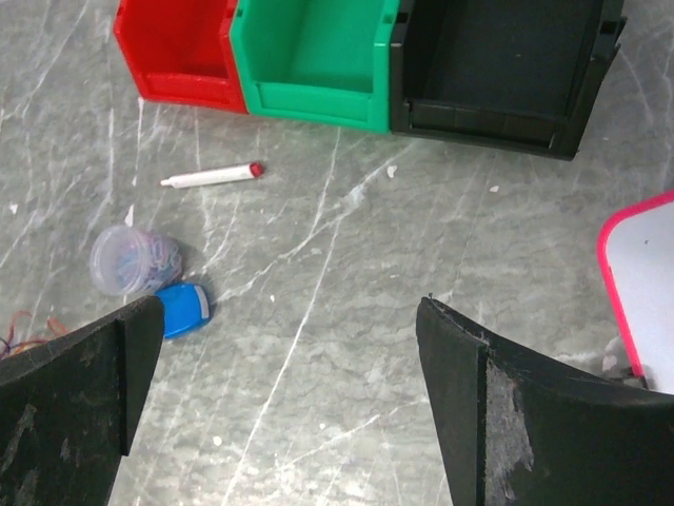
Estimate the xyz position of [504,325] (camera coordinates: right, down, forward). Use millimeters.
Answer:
(115, 50, 322)

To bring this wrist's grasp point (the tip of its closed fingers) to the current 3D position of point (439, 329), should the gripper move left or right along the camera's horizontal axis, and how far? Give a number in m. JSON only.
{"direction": "right", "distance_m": 0.043}

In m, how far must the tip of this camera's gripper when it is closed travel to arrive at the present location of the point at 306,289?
0.224

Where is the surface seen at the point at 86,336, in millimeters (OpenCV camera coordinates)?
(-59, 20, 103)

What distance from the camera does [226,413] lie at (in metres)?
0.384

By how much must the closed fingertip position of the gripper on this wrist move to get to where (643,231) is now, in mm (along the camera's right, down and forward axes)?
(183, -30, 111)

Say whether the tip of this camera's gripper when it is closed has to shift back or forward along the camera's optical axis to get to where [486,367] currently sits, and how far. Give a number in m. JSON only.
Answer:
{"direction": "back", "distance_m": 0.056}

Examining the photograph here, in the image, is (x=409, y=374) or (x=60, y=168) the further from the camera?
(x=60, y=168)

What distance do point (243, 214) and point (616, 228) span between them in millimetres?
275

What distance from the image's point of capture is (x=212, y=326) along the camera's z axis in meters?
0.398

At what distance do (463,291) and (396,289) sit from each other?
0.048 meters

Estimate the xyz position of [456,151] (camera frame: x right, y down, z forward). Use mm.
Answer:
(88, -75, 345)

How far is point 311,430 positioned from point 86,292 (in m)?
0.272

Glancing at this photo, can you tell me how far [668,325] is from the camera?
253 mm

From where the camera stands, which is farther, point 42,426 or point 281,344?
point 281,344

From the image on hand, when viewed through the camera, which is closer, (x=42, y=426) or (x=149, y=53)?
(x=42, y=426)

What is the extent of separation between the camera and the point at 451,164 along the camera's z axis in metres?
0.345

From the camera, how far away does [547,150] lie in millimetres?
295

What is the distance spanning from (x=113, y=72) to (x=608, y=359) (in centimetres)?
51.6

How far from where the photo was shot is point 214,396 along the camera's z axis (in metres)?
0.389

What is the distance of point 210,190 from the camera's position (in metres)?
0.413

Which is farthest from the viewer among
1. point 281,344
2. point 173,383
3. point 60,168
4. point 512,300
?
point 60,168

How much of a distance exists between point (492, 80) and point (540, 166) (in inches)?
2.88

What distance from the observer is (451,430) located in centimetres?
11.6

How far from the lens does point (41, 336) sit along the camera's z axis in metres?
0.465

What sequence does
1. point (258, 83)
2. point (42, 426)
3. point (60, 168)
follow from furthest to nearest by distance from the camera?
point (60, 168) > point (258, 83) > point (42, 426)

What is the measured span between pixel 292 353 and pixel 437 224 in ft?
0.503
